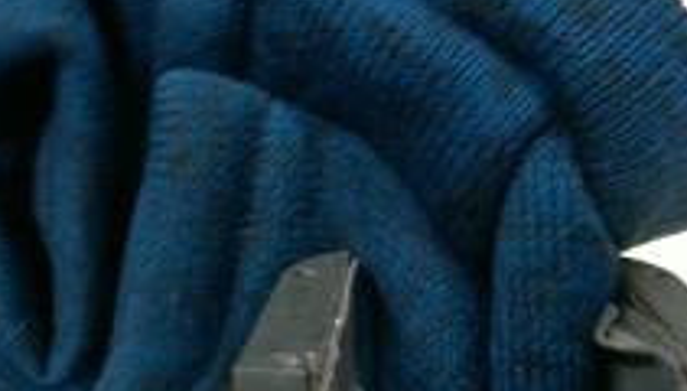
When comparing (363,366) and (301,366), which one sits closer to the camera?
(301,366)

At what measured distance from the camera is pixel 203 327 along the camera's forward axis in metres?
0.12

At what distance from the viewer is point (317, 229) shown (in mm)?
111

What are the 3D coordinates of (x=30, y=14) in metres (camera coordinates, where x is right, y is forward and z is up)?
(-0.051, 0.126, 0.030)

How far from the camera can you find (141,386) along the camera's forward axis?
0.409 ft

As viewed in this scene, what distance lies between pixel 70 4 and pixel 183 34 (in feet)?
0.07

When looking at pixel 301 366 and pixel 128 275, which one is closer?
pixel 301 366

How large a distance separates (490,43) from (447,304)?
0.122ft

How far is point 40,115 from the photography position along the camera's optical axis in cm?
14.1

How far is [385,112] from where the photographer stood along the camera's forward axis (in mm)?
106

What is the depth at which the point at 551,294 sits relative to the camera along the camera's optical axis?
0.08 meters

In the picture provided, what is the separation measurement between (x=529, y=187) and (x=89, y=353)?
0.360ft

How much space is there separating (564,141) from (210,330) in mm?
67

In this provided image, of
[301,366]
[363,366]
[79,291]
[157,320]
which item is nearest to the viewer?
[301,366]

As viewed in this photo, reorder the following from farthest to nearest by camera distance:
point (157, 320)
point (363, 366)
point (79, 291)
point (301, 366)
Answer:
point (79, 291) > point (157, 320) > point (363, 366) > point (301, 366)

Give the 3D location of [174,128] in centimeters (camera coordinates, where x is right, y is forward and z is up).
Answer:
(-2.8, 12.2, 1.1)

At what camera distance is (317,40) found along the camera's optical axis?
0.360 ft

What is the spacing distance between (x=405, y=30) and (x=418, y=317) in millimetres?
40

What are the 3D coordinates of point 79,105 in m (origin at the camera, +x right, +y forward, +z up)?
(-0.046, 0.132, 0.015)

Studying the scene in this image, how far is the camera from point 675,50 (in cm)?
8.1

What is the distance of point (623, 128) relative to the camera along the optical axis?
82 millimetres

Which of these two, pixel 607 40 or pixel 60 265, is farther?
pixel 60 265
